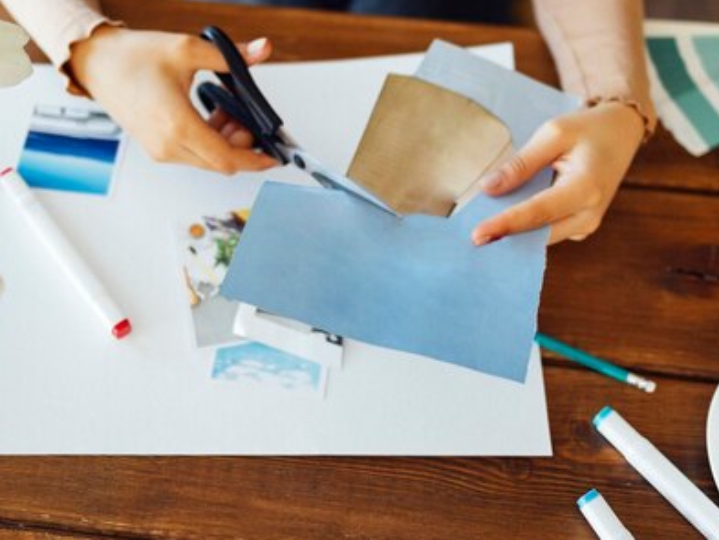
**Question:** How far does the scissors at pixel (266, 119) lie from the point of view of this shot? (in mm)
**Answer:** Approximately 1039 millimetres

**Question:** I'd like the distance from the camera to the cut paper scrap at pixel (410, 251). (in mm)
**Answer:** Approximately 1011 millimetres

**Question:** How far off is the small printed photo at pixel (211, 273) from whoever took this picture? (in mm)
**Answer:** Approximately 1034 millimetres

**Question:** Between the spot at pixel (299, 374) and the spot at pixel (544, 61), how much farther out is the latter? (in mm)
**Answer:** Approximately 157 millimetres

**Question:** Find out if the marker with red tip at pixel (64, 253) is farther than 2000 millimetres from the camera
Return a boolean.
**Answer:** False

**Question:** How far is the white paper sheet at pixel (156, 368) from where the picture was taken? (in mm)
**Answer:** Approximately 999 millimetres

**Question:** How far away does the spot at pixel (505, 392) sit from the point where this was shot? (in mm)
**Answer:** Approximately 1003 millimetres

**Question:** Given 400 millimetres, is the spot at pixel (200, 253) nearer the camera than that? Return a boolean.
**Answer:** False

